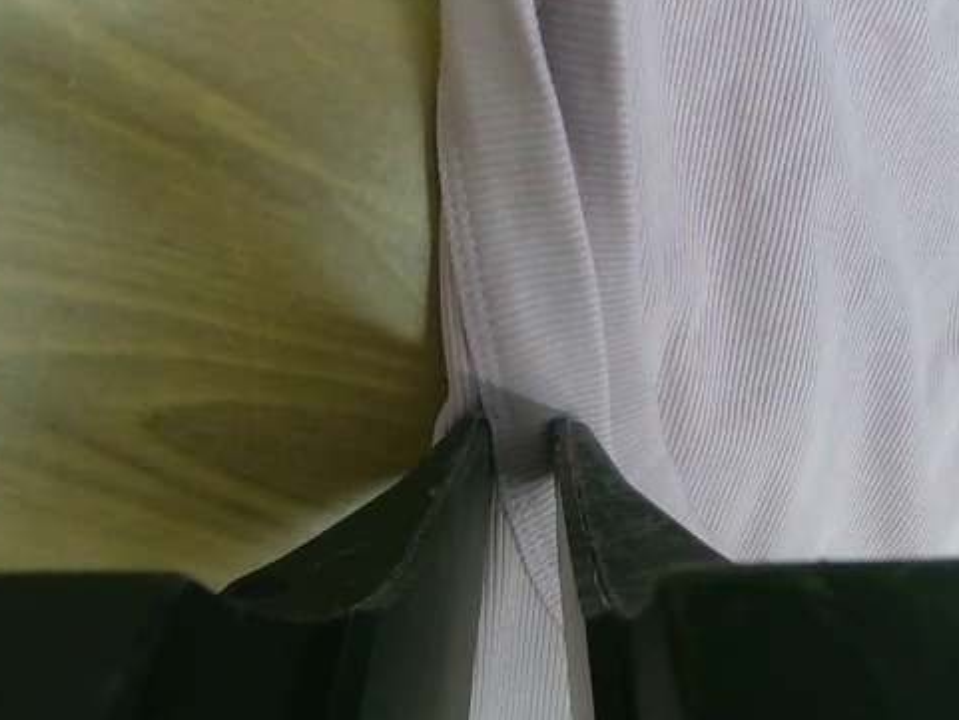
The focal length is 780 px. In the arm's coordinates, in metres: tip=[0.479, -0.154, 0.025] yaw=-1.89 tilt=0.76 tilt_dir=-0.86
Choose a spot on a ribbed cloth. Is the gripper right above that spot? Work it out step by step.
Ribbed cloth: pixel (814, 138)
Where the gripper would land: (518, 432)
Offset right in the image ≈ 0.068 m
Offset up in the image ≈ 0.054 m
Image right, in the arm's axes = (cos(yaw), sin(yaw)) = (cos(-1.89), sin(-1.89)) = (-0.314, -0.949)
Image up, in the arm's axes = (-sin(yaw), cos(yaw)) = (0.949, -0.314)
Move = offset right × image right + offset up × image up = 0.068 × (-0.314, -0.949) + 0.054 × (0.949, -0.314) = (0.030, -0.081) m
Goal = tip + move = (0.479, -0.154) + (0.030, -0.081) = (0.509, -0.235) m
Length of the move = √(0.030² + (-0.081)²) = 0.086 m
Lined up (within 0.02 m)? 0.086 ≥ 0.02, so no
